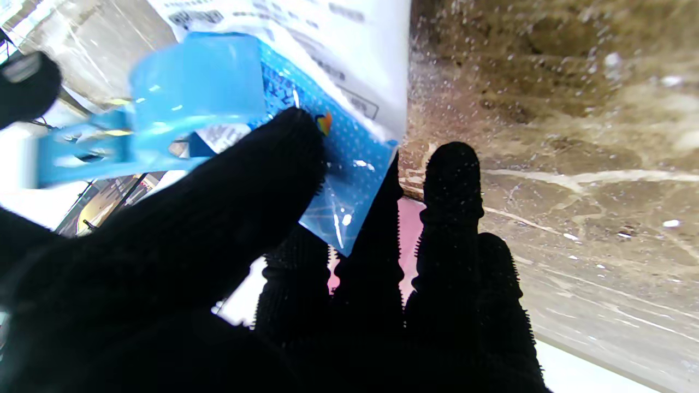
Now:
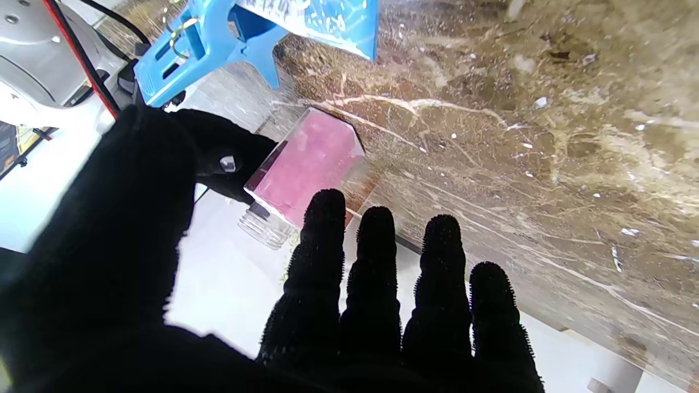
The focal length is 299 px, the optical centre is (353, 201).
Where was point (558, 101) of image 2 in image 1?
out of view
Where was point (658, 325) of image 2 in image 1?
out of view
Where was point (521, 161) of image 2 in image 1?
out of view
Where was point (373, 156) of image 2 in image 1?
hidden
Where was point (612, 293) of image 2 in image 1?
out of view
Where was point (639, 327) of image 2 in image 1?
out of view
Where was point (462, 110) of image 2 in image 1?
out of view
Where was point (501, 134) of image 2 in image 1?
out of view
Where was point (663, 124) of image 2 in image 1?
out of view
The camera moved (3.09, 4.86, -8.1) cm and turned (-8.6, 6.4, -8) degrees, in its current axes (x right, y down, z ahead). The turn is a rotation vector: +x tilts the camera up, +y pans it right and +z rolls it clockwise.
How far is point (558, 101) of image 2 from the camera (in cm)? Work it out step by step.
Same point in image 1: out of view, so can't triangulate
Depth by eye ≈ 12.7 cm
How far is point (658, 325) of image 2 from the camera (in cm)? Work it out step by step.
Same point in image 1: out of view, so can't triangulate
Depth by eye ≈ 25.4 cm
